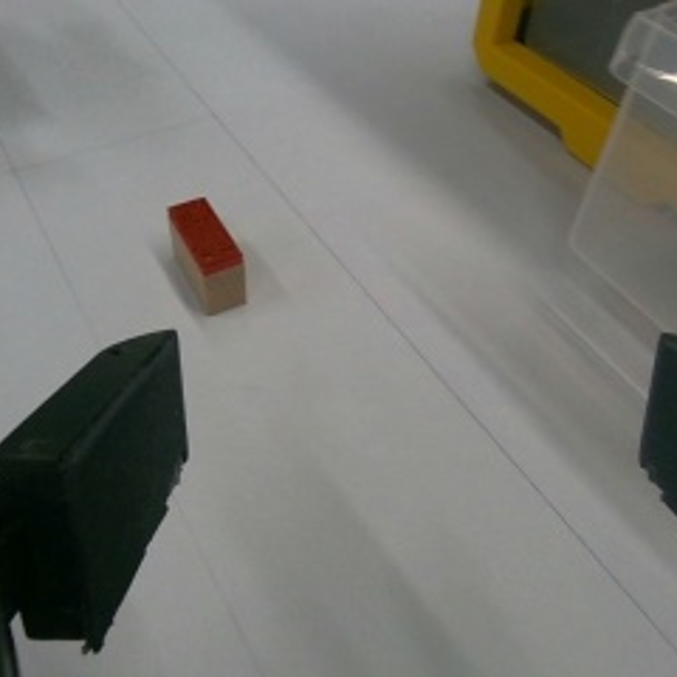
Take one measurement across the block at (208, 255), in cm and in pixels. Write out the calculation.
True size ≈ 4.1 cm
Edges: (182, 204), (235, 306)
Size in pixels = √((235 − 182)² + (306 − 204)²) = 115 px
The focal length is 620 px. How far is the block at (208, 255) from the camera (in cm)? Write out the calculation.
Depth = focal length × true size ÷ size in pixels = 620 × 4.1 ÷ 115 = 22.1 cm
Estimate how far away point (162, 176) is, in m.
0.264
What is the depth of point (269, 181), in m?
0.267
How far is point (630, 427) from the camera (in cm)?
20.0
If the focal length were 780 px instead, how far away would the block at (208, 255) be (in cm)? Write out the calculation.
Depth = focal length × true size ÷ size in pixels = 780 × 4.1 ÷ 115 = 27.8 cm
